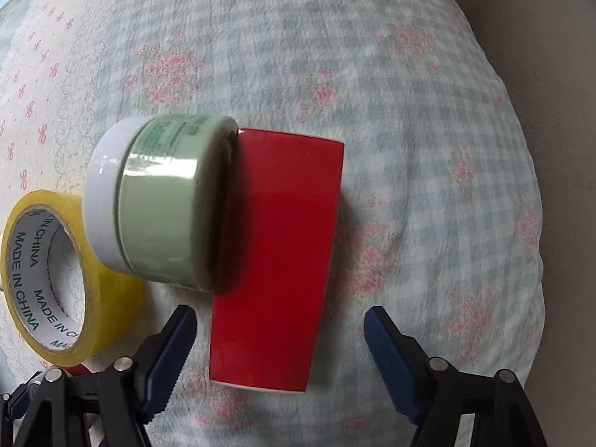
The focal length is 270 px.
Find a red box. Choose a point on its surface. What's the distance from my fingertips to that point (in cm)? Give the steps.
Where the fingertips would meet: at (280, 314), depth ≈ 12.9 cm
Red box: at (283, 184), depth ≈ 9.2 cm
Ahead = object depth − fingertip depth = 9.2 − 12.9 = -3.7 cm
Right of the fingertips ≈ 0.1 cm
Down from the fingertips ≈ -5.7 cm
Straight-line distance = √(ahead² + right² + down²) = √((-3.7)² + 0.1² + (-5.7)²) = 6.8 cm
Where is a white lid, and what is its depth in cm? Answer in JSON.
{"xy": [108, 156], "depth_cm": 6.9}
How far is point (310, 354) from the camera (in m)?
0.097
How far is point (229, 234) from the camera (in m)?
0.093
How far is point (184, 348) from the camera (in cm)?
9.7
